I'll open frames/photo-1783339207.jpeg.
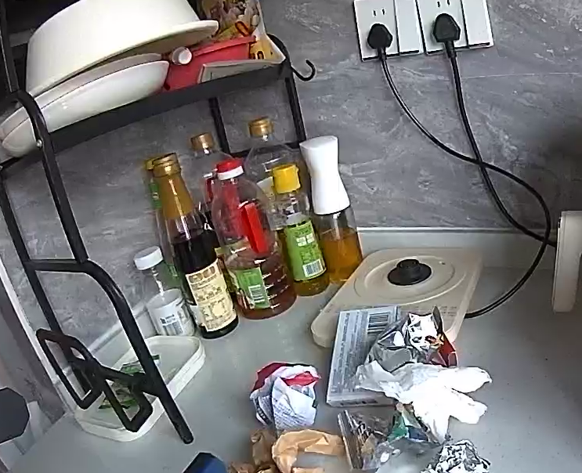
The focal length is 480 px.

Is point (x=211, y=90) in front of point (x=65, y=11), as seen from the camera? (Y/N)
N
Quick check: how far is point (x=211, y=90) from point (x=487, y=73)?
0.334 m
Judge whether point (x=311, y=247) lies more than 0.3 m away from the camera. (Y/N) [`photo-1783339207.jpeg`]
Y
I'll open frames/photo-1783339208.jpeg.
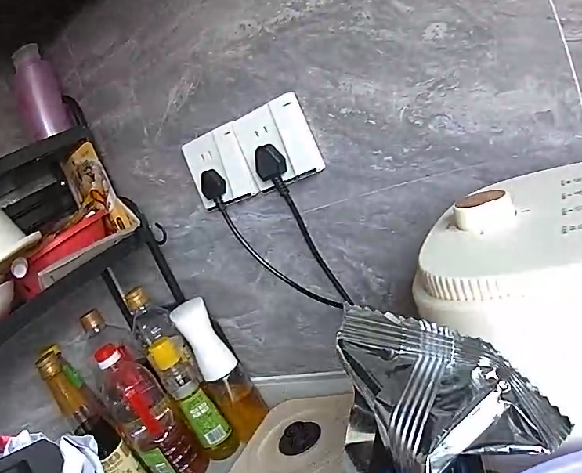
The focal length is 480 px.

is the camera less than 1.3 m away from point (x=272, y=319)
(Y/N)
Y
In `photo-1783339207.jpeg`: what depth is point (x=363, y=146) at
0.684 m
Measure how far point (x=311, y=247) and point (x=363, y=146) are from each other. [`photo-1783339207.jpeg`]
0.163 m
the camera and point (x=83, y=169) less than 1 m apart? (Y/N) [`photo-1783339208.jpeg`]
Y
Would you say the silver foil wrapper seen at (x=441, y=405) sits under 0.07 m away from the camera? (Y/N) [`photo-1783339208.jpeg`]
N
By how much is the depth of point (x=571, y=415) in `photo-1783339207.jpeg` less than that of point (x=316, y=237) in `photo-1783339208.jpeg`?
0.202 m
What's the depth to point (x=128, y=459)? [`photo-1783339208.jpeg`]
0.586 m
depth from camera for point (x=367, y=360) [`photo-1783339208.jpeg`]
0.109 m
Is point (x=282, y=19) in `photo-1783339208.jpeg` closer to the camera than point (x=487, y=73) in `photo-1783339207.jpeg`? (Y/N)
Y
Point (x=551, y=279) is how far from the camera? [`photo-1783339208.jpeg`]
0.186 m
